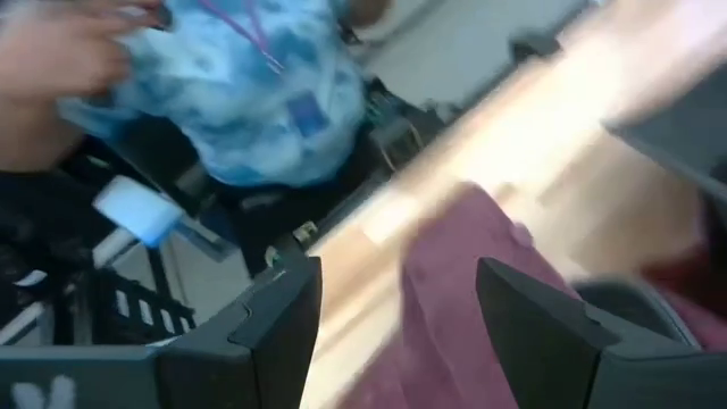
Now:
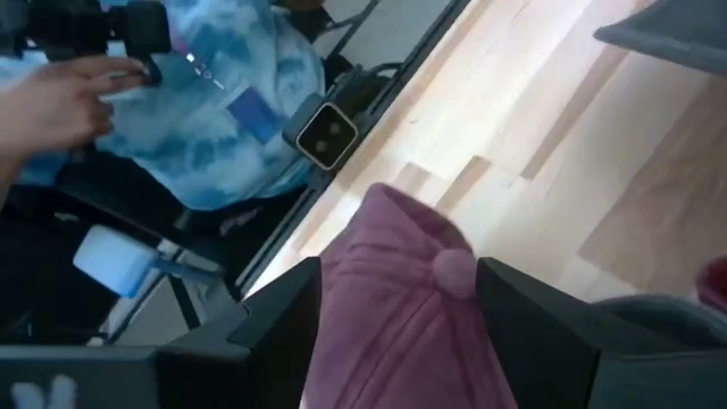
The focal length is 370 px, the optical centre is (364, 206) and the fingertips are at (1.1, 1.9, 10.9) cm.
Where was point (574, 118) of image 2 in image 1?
[579, 174]
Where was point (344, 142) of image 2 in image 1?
[409, 154]
